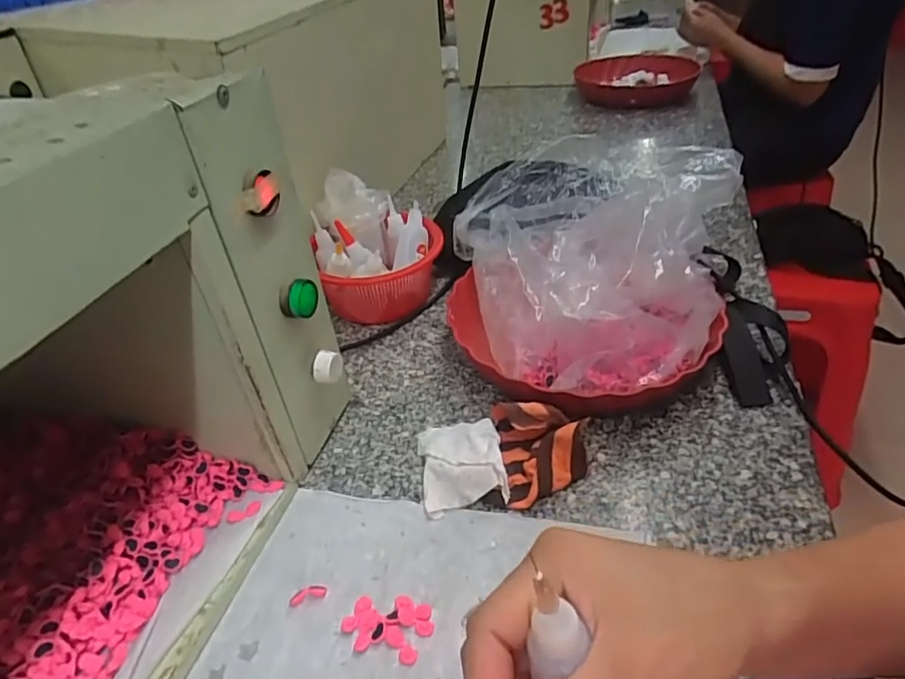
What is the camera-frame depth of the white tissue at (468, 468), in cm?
44.9
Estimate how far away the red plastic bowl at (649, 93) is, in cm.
116.7
